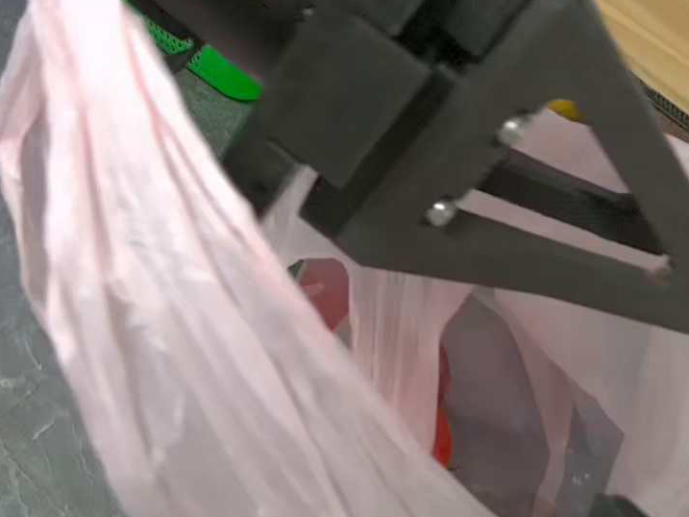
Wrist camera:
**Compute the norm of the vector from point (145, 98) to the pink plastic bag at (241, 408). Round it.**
4 cm

